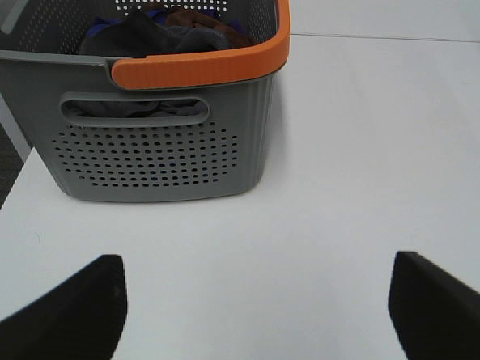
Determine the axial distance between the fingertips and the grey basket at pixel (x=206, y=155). about 0.259 m
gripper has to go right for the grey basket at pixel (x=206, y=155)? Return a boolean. false
